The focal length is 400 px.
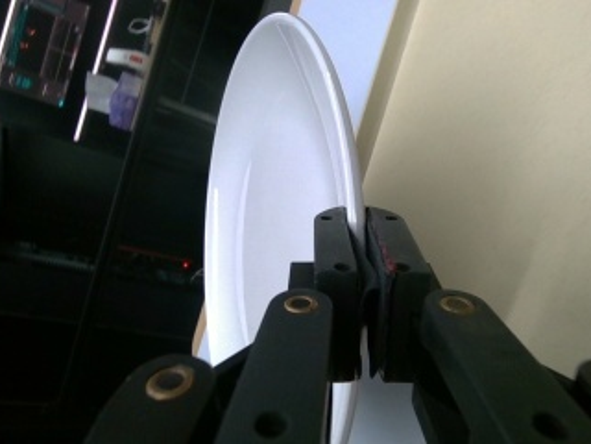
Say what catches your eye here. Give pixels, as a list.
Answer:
- plate [281, 185]

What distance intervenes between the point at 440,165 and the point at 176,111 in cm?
156.8

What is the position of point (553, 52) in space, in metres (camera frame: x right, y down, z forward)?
(0.113, -0.074, 0.169)

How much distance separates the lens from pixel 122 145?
1497mm

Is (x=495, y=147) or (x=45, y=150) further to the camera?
(x=45, y=150)

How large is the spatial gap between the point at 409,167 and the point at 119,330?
1.255 metres

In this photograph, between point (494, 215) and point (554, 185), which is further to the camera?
point (494, 215)

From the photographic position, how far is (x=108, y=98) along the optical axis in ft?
4.081

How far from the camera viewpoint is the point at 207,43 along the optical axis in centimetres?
166.7

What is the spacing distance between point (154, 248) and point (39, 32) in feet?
3.040

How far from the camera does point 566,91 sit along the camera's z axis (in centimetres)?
16.0

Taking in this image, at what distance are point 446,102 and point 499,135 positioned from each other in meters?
0.045

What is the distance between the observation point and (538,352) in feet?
0.483

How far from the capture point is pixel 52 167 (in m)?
1.549

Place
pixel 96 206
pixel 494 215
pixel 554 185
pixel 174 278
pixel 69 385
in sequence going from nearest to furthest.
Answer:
1. pixel 554 185
2. pixel 494 215
3. pixel 69 385
4. pixel 96 206
5. pixel 174 278

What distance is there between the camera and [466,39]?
215mm

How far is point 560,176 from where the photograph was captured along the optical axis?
0.507 feet

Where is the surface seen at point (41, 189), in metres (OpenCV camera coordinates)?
(-0.989, -0.126, 1.610)
